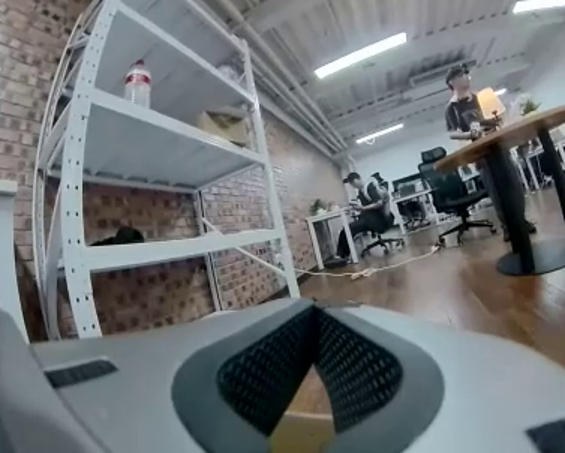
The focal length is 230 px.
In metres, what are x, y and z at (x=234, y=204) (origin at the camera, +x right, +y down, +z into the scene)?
(-0.414, -0.180, 1.938)

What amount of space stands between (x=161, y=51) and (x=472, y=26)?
418.4cm

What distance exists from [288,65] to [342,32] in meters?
0.922

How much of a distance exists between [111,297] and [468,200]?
287.6 centimetres

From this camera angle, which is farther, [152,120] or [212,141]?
[212,141]

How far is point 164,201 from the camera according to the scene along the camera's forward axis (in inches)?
52.98

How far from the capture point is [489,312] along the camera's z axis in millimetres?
711

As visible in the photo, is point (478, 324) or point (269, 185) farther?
point (269, 185)

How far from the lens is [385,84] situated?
342.3 cm

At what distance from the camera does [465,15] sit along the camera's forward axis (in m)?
1.721

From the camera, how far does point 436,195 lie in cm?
211.6

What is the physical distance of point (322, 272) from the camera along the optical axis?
2.829 meters

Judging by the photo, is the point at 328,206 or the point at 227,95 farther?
the point at 328,206

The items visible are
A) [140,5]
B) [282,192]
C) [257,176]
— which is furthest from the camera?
[282,192]

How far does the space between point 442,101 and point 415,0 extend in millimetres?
2974

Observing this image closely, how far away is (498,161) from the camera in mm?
850

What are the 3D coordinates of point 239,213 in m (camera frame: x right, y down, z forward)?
(-0.379, -0.106, 1.969)

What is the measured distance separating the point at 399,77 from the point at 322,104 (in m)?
1.564

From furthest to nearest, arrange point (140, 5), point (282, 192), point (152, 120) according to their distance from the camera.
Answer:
point (282, 192)
point (140, 5)
point (152, 120)

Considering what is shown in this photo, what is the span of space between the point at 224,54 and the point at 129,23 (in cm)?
89.9

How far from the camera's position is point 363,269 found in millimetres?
2429

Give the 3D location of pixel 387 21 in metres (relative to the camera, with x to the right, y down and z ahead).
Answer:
(1.334, -2.658, 2.016)

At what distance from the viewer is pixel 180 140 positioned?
79.3cm
